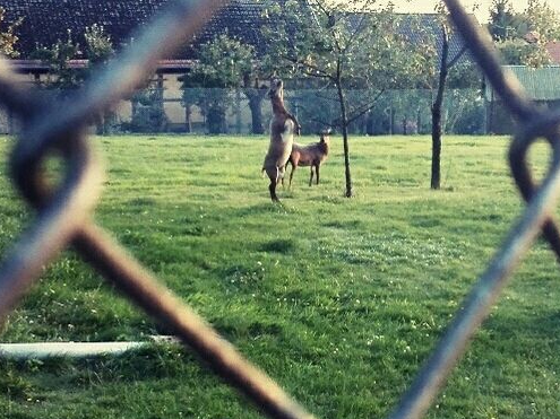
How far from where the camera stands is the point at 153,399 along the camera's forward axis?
5.05 meters

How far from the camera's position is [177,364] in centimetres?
552

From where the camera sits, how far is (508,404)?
17.1ft

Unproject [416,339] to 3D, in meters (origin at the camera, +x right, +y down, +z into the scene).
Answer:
(0.82, 0.78, 6.41)

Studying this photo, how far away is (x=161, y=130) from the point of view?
29.8 metres

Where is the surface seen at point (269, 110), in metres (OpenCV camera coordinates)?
(-0.28, -2.80, 30.80)

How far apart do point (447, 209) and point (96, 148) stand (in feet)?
39.6

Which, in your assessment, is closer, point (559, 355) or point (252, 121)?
point (559, 355)

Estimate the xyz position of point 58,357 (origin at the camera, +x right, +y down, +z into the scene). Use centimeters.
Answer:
(-115, 77, 557)

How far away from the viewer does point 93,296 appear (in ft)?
23.1

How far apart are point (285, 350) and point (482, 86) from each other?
79.5 feet

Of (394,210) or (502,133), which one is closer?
(394,210)

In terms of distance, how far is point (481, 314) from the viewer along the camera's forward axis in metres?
0.61

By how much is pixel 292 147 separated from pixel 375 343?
26.0ft

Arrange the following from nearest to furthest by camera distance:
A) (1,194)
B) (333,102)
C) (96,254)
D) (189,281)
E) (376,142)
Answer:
(96,254) → (189,281) → (1,194) → (376,142) → (333,102)

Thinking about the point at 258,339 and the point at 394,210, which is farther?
the point at 394,210

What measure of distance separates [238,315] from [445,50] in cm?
1125

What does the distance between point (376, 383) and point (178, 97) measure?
2527cm

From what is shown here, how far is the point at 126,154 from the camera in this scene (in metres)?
19.3

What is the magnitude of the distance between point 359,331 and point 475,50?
592 centimetres

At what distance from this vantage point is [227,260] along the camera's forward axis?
864 centimetres

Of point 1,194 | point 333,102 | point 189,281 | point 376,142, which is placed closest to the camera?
point 189,281

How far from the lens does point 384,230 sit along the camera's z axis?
1070 centimetres
